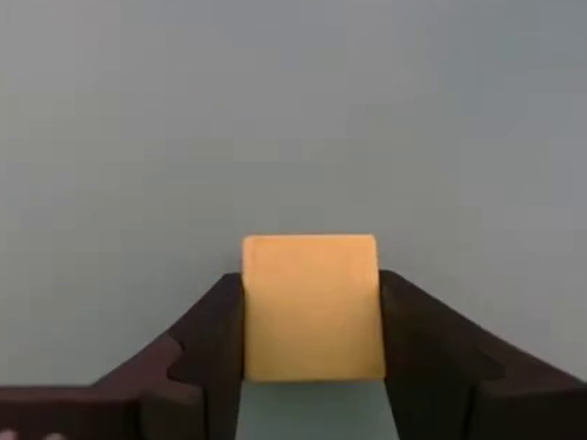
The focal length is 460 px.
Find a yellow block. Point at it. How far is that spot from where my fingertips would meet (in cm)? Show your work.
Where the fingertips would meet: pixel (302, 292), depth ≈ 10.9 cm
Yellow block: pixel (311, 307), depth ≈ 9.7 cm
Ahead = object depth - fingertip depth = 9.7 - 10.9 = -1.2 cm
Right of the fingertips ≈ 0.1 cm
Down from the fingertips ≈ 0.1 cm
Straight-line distance = sqrt(ahead^2 + right^2 + down^2) = sqrt((-1.2)^2 + 0.1^2 + 0.1^2) = 1.2 cm
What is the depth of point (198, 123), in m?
0.135
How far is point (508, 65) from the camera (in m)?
0.144
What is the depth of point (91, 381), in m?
0.115
